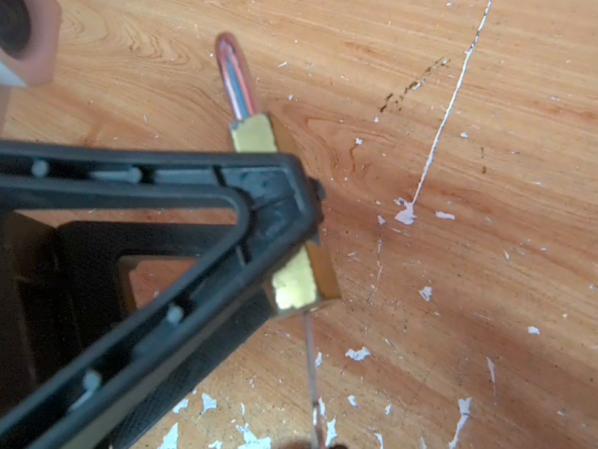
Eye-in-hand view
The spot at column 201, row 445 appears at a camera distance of 198 mm.
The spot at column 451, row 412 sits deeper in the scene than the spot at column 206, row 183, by 96 mm.
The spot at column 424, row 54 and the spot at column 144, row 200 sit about 250 mm from each other.
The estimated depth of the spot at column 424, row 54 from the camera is 276 mm.
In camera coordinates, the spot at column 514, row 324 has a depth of 185 mm.
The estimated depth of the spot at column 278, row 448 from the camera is 188 mm.
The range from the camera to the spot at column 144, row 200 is 80 mm.
